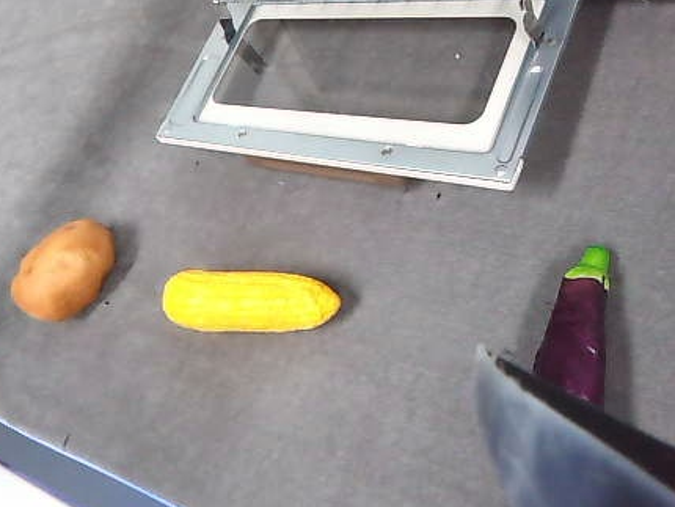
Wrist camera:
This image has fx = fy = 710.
With the gripper as reference, the orange-brown rounded vegetable at (58, 278) sits to the left.
Along the tool axis, the orange-brown rounded vegetable at (58, 278) sits beyond the tool tip by thirty-nine centimetres.
Relative to my fingers, the purple eggplant is on my right.
The axial distance from the jaws to the purple eggplant is twenty centimetres.
